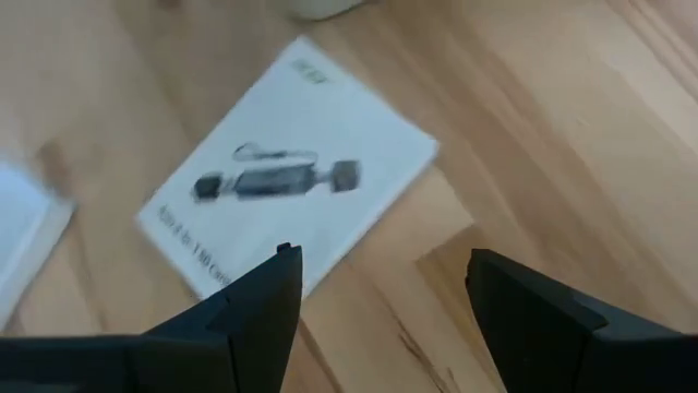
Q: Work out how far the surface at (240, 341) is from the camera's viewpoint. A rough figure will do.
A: 62 mm.
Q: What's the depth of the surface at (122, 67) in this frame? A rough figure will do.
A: 197 mm.
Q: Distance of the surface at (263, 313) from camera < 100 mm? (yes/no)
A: Yes.
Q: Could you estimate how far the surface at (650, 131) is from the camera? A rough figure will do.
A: 147 mm.
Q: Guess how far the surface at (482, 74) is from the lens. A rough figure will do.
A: 163 mm.
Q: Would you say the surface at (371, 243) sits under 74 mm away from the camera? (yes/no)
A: No.
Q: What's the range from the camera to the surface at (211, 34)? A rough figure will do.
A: 191 mm.
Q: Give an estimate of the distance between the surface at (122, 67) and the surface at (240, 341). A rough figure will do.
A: 201 mm.
